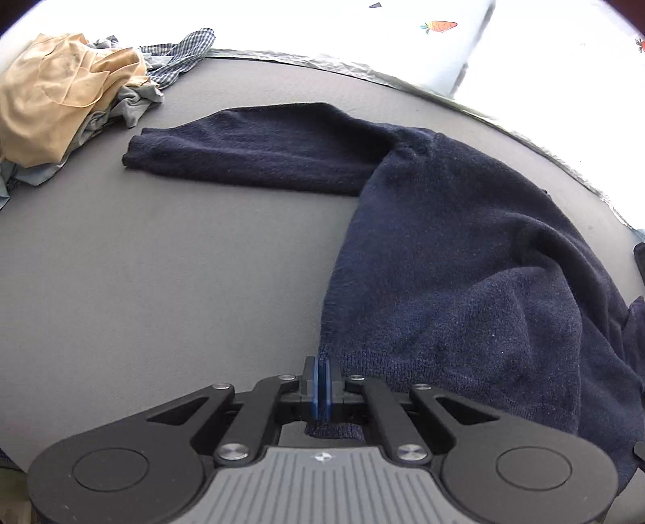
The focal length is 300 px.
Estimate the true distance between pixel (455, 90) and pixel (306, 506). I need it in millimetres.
680 millimetres

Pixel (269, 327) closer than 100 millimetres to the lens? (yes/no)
No

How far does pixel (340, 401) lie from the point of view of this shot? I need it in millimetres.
97 millimetres

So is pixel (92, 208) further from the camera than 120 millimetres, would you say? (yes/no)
Yes

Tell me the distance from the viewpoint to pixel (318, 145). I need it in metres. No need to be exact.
0.33 metres

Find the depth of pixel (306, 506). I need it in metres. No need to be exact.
0.04 metres

